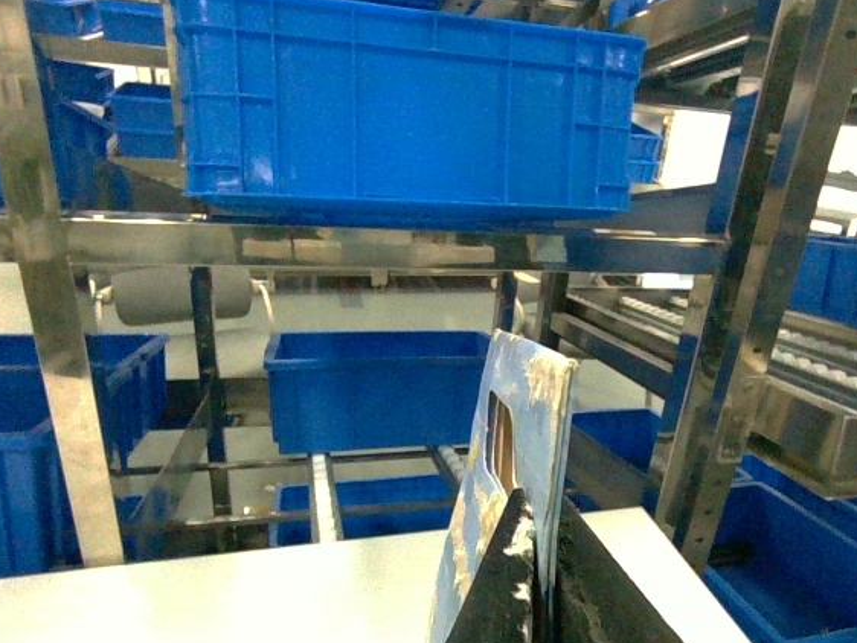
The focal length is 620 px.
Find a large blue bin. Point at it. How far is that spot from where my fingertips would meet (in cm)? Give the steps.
Where the fingertips would meet: at (532, 513), depth ≈ 10.0 cm
Large blue bin: at (336, 111), depth ≈ 51.8 cm
Forward = object depth − fingertip depth = 51.8 − 10.0 = 41.8 cm
Right of the fingertips ≈ -13.0 cm
Down from the fingertips ≈ -24.5 cm
Straight-line distance = √(forward² + right² + down²) = √(41.8² + (-13.0)² + (-24.5)²) = 50.2 cm
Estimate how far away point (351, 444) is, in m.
1.111
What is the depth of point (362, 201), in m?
0.540
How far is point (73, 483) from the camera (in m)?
0.583
